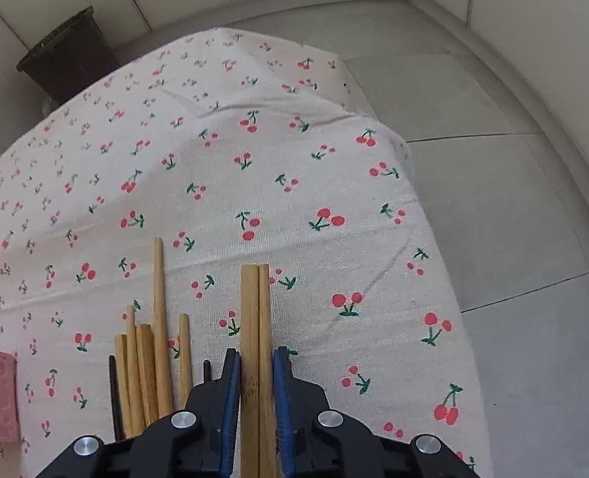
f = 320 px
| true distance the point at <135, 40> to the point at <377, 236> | 42.0 inches |
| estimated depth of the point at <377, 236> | 6.0 inches |
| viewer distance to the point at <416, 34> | 27.4 inches |
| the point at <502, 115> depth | 20.6 inches |
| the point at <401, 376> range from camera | 4.8 inches |
